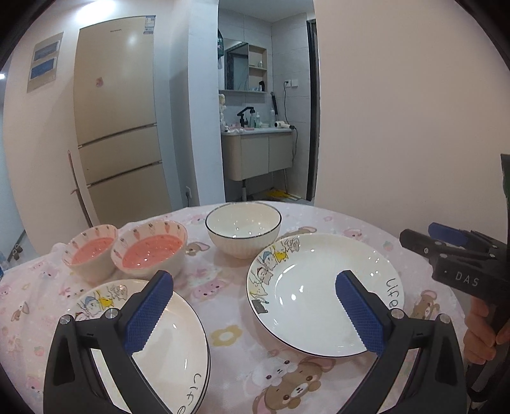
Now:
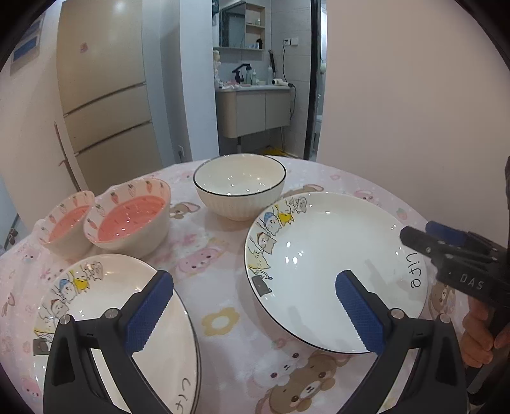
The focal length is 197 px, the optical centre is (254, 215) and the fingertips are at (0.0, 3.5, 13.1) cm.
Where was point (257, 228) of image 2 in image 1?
[257, 264]
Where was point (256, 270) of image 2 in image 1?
[256, 295]
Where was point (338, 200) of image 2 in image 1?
[326, 239]
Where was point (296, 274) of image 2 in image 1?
[289, 300]
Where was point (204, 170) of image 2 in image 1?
[214, 215]
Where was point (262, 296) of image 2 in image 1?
[260, 314]
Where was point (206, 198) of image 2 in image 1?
[215, 239]
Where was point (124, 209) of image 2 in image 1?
[144, 244]
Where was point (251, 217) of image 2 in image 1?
[252, 255]
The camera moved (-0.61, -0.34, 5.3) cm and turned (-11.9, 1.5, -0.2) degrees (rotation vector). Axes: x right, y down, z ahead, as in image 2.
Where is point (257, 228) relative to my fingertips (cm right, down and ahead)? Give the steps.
Match in image 1: (257, 264)
Lens distortion: small
Without the rotation = (257, 264) rotated by (11.9, -1.5, 0.2) degrees = (252, 222)
Shift in y = 222 - 228 = -6 px, too small to triangulate
Depth by eye ≈ 20.7 cm
Right of the camera = (x - centre x) × depth / focal length = (257 - 254) × 20.7 / 197 = 0.3 cm
Down from the camera = (y - centre y) × depth / focal length = (228 - 215) × 20.7 / 197 = 1.4 cm
From the fingertips = (right, down, depth) - fingertips = (0.3, 1.4, 20.7) - (0.0, 3.5, 13.1) = (0.3, -2.1, 7.6) cm
Between the fingers? no
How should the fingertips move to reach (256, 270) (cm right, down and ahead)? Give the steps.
Match in image 1: (256, 295)
Lens distortion: too large to triangulate
Depth by eye ≈ 17.2 cm
Right of the camera = (x - centre x) × depth / focal length = (256 - 254) × 17.2 / 197 = 0.2 cm
Down from the camera = (y - centre y) × depth / focal length = (270 - 215) × 17.2 / 197 = 4.8 cm
From the fingertips = (right, down, depth) - fingertips = (0.2, 4.8, 17.2) - (0.0, 3.5, 13.1) = (0.2, 1.3, 4.1) cm
Between the fingers? no
